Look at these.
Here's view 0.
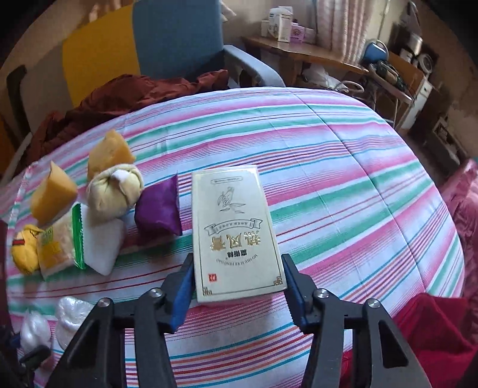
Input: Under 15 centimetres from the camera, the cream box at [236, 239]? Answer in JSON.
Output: {"value": true}
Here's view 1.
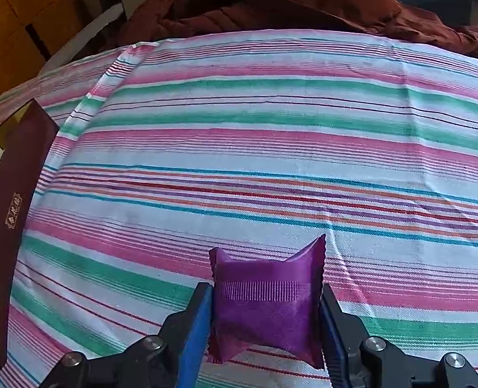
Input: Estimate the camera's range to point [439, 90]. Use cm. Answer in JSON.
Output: {"value_cm": 18.1}
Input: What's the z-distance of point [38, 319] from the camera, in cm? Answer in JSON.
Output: {"value_cm": 14.8}
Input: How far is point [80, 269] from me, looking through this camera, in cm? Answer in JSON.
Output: {"value_cm": 16.3}
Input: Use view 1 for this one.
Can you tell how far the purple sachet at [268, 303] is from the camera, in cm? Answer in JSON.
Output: {"value_cm": 10.1}
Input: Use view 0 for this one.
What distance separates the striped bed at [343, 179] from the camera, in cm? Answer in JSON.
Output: {"value_cm": 19.8}
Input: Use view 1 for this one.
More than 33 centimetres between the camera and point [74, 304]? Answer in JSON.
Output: {"value": false}
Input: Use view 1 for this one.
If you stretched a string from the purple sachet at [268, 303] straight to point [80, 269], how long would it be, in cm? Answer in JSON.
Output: {"value_cm": 13.5}
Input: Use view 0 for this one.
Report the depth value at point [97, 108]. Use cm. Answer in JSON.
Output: {"value_cm": 30.1}
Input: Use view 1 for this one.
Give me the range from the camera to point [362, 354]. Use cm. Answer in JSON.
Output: {"value_cm": 6.9}
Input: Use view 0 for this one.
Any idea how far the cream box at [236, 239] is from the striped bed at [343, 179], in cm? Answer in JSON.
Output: {"value_cm": 16.9}
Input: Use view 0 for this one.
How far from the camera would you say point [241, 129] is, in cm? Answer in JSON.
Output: {"value_cm": 23.7}
